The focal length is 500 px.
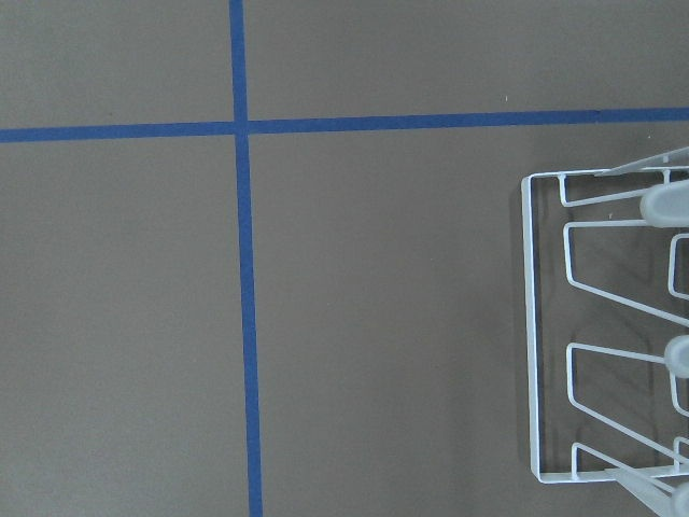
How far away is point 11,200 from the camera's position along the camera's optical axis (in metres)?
0.377

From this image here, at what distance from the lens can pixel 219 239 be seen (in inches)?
14.87

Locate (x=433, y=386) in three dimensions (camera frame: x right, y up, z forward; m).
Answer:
(0.067, -0.095, 0.378)

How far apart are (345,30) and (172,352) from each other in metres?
0.275

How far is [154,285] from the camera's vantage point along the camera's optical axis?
0.378 metres

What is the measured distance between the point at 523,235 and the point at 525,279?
0.033 m

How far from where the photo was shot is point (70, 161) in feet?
1.234

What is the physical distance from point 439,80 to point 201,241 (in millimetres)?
216

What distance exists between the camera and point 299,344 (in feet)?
1.242

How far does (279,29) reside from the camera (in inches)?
14.75

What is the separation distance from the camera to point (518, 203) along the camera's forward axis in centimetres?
37.7

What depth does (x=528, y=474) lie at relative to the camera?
380 mm

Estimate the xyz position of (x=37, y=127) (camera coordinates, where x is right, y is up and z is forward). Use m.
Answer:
(-0.232, 0.100, 0.376)

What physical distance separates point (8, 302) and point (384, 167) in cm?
30.3

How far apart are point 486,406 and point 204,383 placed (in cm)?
21.4

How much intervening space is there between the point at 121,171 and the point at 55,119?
64 millimetres

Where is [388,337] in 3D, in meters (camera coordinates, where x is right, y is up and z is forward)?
(0.033, -0.058, 0.378)

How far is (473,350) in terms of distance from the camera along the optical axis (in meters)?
0.378
